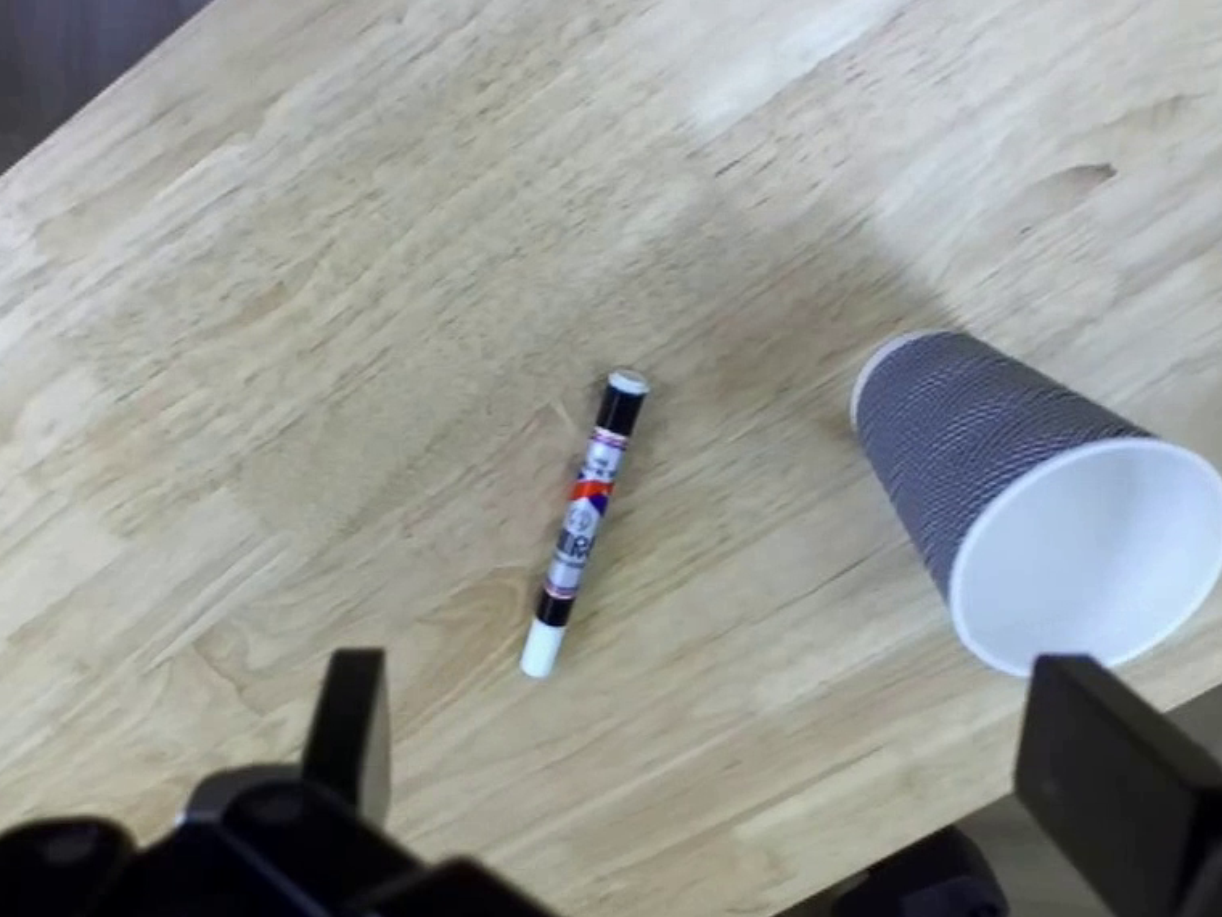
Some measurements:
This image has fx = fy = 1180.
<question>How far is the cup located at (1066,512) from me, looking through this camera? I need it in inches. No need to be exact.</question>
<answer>15in</answer>
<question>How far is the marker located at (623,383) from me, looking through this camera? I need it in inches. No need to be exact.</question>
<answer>18in</answer>
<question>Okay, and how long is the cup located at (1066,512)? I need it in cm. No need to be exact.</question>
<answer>13cm</answer>
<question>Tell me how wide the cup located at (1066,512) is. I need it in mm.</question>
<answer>85mm</answer>
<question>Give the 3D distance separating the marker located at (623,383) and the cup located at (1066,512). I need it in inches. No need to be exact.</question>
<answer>7in</answer>
